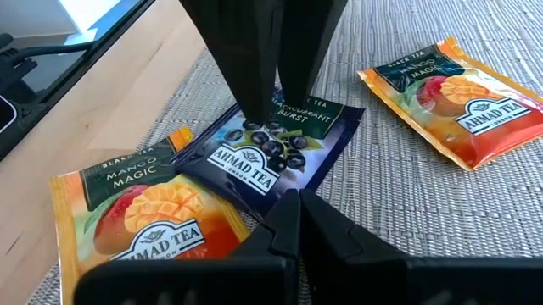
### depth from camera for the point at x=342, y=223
75 mm from the camera.

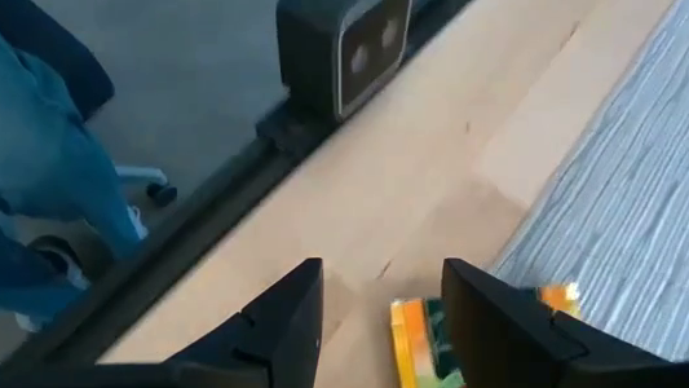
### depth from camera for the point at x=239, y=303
140 mm from the camera.

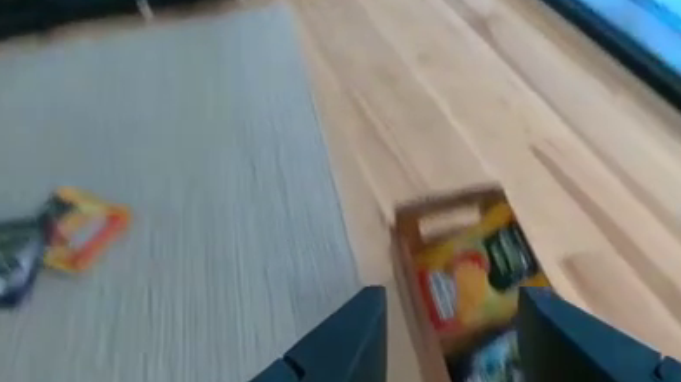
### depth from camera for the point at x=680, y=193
397 mm from the camera.

